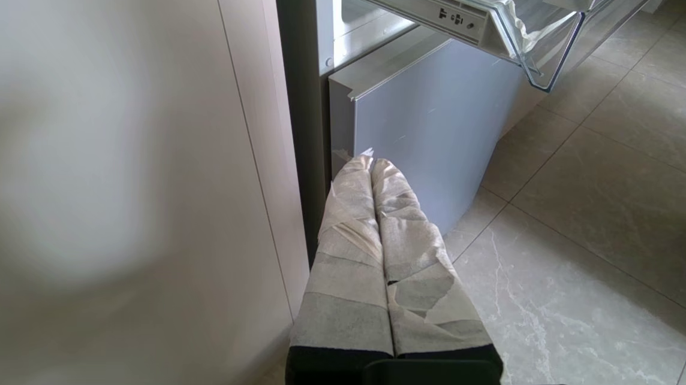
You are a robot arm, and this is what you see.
Q: How far is the surface at (666, 320) from me, looking through this camera? Reply in plain English.
A: The depth is 1162 millimeters.
Q: Say whether the surface at (620, 242) sits closer to the lens than the surface at (615, 48) does. True or false?
A: True
Q: Find the depth of the surface at (596, 105). Reply in plain English.
A: The depth is 1788 millimeters.
Q: Looking at this photo, what's the depth of the surface at (393, 136)? Reply in plain English.
A: It's 601 millimeters away.
Q: What distance separates the surface at (620, 242) from the surface at (596, 105)? Reply in plain English.
A: Roughly 760 millimeters in a straight line.
Q: Depth order question: does the surface at (156, 260) come after the surface at (14, 120) going away from the camera? True or false?
A: True
